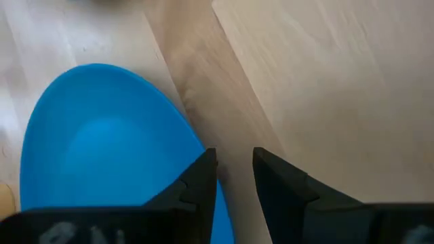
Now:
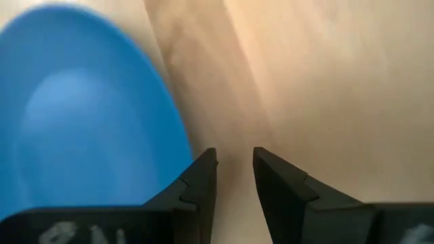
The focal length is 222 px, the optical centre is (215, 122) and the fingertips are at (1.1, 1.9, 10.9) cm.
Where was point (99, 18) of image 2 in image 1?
[123, 70]
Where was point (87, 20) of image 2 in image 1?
[114, 73]
